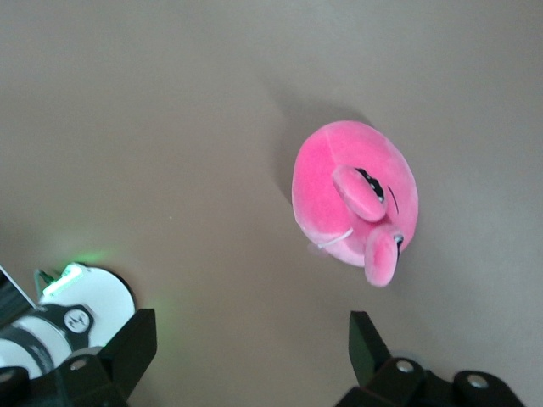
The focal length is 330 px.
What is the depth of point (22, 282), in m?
0.672
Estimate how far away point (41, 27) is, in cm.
50.1
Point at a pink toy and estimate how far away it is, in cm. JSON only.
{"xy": [355, 197], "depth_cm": 29.1}
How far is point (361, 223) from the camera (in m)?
0.332
